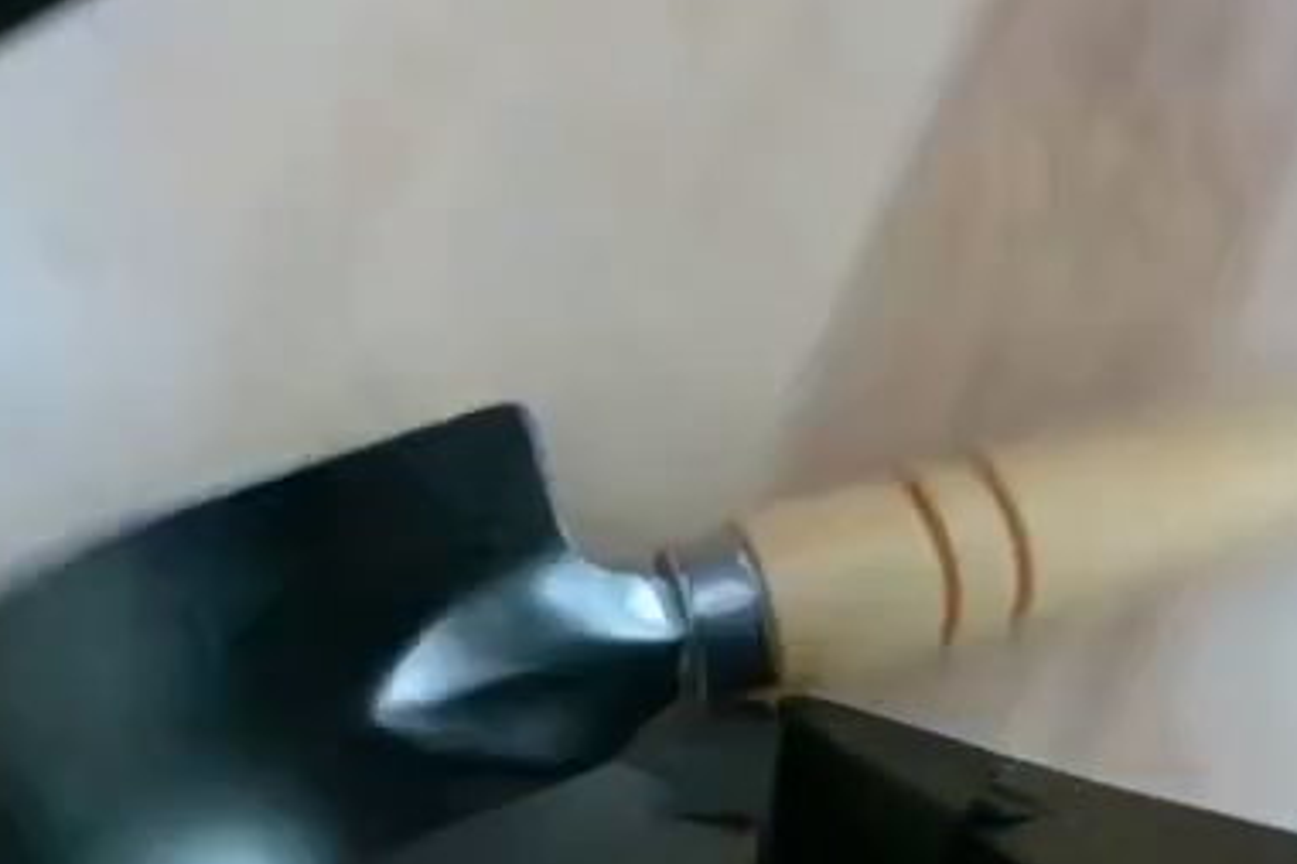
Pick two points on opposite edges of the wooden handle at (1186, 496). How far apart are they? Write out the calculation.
Physical size ≈ 1.7 cm
Endpoints: (1166, 417), (1203, 563)
Size in pixels = √((1203 − 1166)² + (563 − 417)²) = 151 px
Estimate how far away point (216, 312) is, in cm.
9.7
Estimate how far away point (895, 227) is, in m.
0.117
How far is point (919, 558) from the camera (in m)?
0.106
